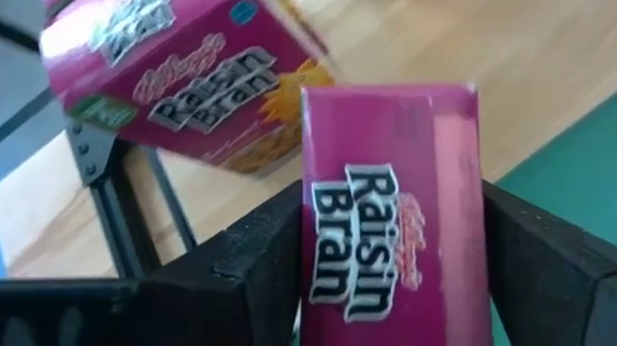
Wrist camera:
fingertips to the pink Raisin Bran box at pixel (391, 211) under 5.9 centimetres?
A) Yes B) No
A)
